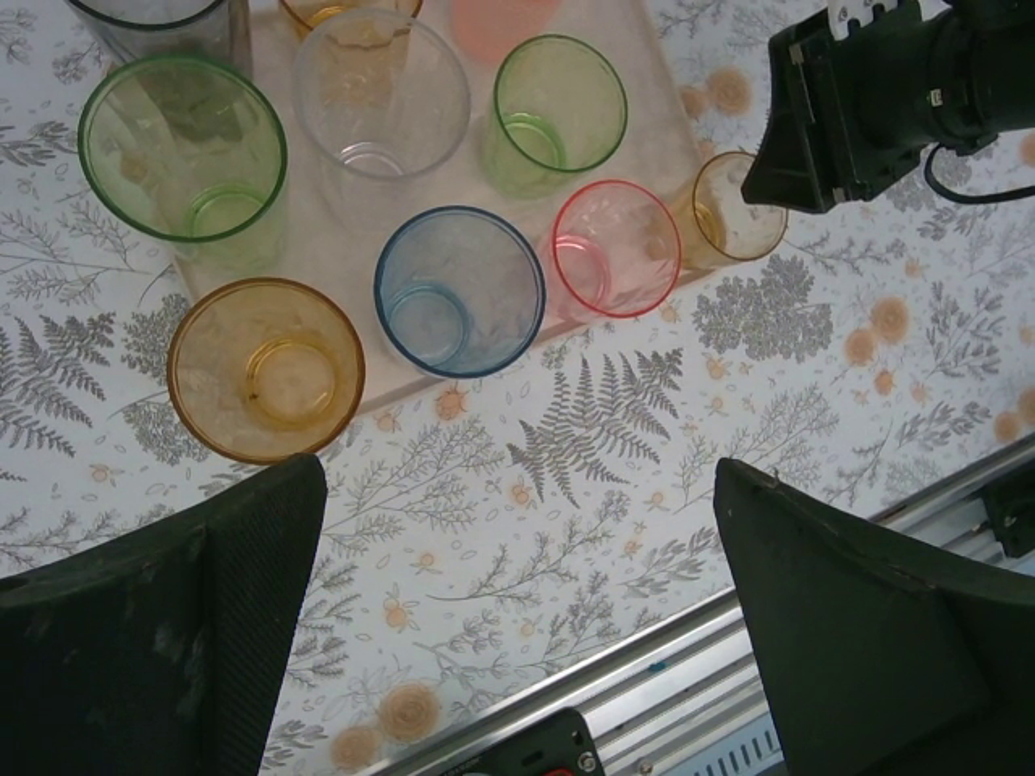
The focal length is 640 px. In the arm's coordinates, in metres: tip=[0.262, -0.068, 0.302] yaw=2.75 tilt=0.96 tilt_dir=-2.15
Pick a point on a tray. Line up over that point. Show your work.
Tray: pixel (329, 257)
Where the gripper would land: (412, 446)
Offset right in the image ≈ -0.058 m
Offset up in the image ≈ 0.127 m
Image right, in the arm's axes = (cos(yaw), sin(yaw)) = (cos(2.75), sin(2.75)) = (-0.924, 0.382)
Image up, in the arm's axes = (-sin(yaw), cos(yaw)) = (-0.382, -0.924)
Move = offset right × image right + offset up × image up = -0.058 × (-0.924, 0.382) + 0.127 × (-0.382, -0.924) = (0.005, -0.140) m
New position = tip + move = (0.262, -0.068) + (0.005, -0.140) = (0.267, -0.208) m
Distance to move = √(0.005² + (-0.140)²) = 0.140 m
Lined up already (within 0.02 m)? 0.140 ≥ 0.02, so no
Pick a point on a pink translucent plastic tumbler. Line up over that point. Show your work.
Pink translucent plastic tumbler: pixel (612, 249)
Where the gripper would land: (412, 446)
Offset right in the image ≈ 0.141 m
Offset up in the image ≈ 0.141 m
Image right, in the arm's axes = (cos(yaw), sin(yaw)) = (cos(2.75), sin(2.75)) = (-0.924, 0.382)
Image up, in the arm's axes = (-sin(yaw), cos(yaw)) = (-0.382, -0.924)
Move = offset right × image right + offset up × image up = 0.141 × (-0.924, 0.382) + 0.141 × (-0.382, -0.924) = (-0.184, -0.076) m
New position = tip + move = (0.262, -0.068) + (-0.184, -0.076) = (0.078, -0.144) m
Distance to move = √((-0.184)² + (-0.076)²) = 0.199 m
Lined up already (within 0.02 m)? 0.199 ≥ 0.02, so no
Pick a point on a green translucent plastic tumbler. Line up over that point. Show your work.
Green translucent plastic tumbler: pixel (181, 141)
Where the gripper would land: (412, 446)
Offset right in the image ≈ -0.130 m
Offset up in the image ≈ 0.164 m
Image right, in the arm's axes = (cos(yaw), sin(yaw)) = (cos(2.75), sin(2.75)) = (-0.924, 0.382)
Image up, in the arm's axes = (-sin(yaw), cos(yaw)) = (-0.382, -0.924)
Move = offset right × image right + offset up × image up = -0.130 × (-0.924, 0.382) + 0.164 × (-0.382, -0.924) = (0.057, -0.201) m
New position = tip + move = (0.262, -0.068) + (0.057, -0.201) = (0.319, -0.269) m
Distance to move = √(0.057² + (-0.201)²) = 0.209 m
Lined up already (within 0.02 m)? 0.209 ≥ 0.02, so no
